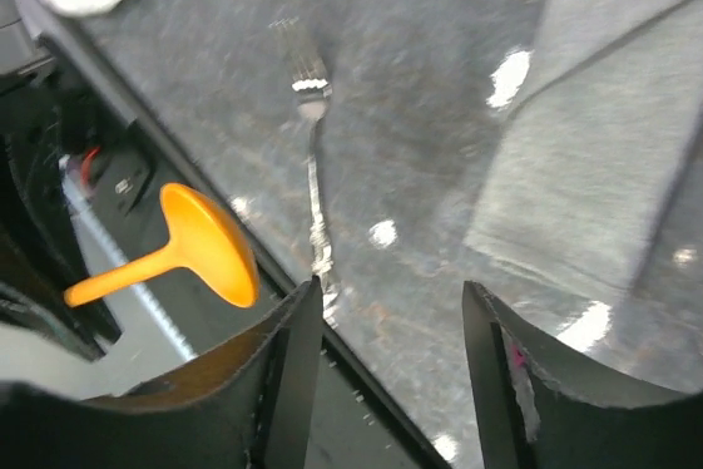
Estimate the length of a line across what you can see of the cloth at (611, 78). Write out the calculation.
True span: about 8.8 cm
Opposite edges: (534, 45), (702, 119)
Apparent span = sqrt((702 - 534)^2 + (119 - 45)^2) = 184 px
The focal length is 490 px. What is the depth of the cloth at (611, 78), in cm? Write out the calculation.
Depth = focal length * true span / apparent span = 490 * 8.8 / 184 = 23.4 cm
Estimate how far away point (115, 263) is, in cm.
47.6
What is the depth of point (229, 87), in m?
0.38
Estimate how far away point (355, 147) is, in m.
0.34
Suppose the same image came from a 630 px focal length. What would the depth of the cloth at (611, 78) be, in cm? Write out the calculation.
Depth = focal length * true span / apparent span = 630 * 8.8 / 184 = 30.1 cm
